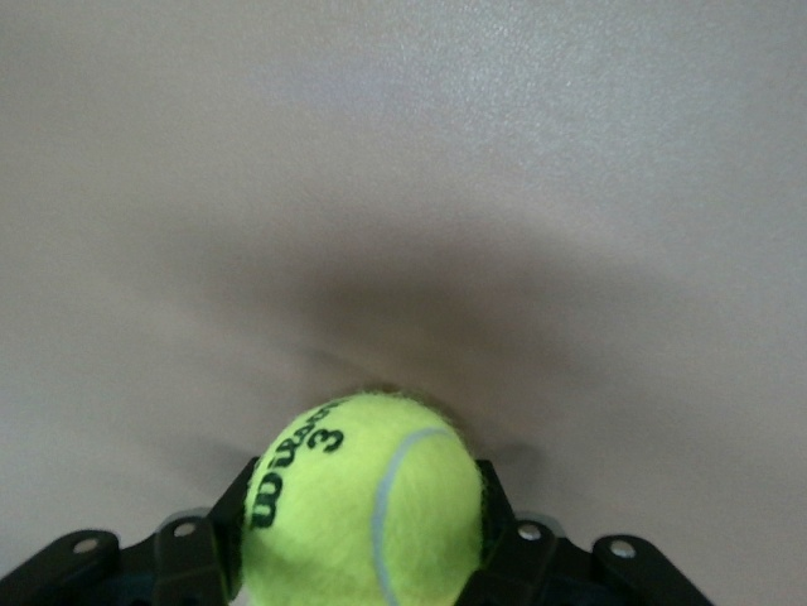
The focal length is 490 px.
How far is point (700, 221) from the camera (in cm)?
13.2
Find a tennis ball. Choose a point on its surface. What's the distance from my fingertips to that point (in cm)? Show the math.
Where the fingertips would meet: pixel (374, 482), depth: about 16.4 cm
Tennis ball: pixel (362, 516), depth: about 11.5 cm
Ahead = object depth - fingertip depth = 11.5 - 16.4 = -4.9 cm
Right of the fingertips: about 0.0 cm
Down from the fingertips: about -1.0 cm
Total distance = sqrt(ahead^2 + right^2 + down^2) = sqrt((-4.9)^2 + 0.0^2 + (-1.0)^2) = 5.0 cm
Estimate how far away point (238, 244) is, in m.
0.150
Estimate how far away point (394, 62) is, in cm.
13.2
